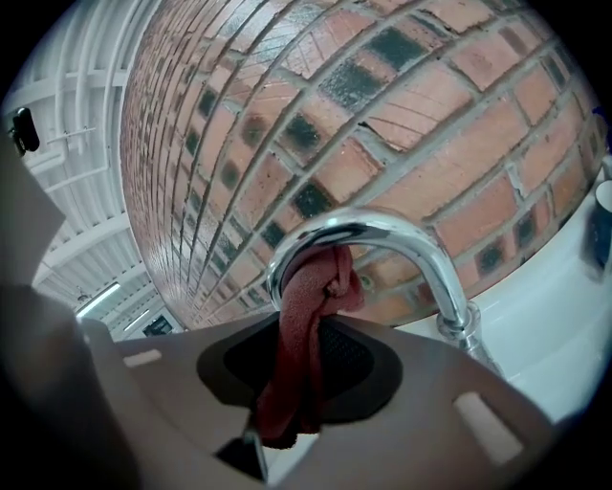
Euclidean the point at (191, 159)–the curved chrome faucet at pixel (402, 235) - 341 mm.
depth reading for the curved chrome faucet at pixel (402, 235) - 67 mm.
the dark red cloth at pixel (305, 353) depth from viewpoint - 80 mm.
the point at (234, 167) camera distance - 183 mm.
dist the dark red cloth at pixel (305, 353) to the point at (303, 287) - 44 mm.
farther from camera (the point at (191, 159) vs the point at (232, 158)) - The point at (191, 159).
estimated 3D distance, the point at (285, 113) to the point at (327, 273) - 170 mm.
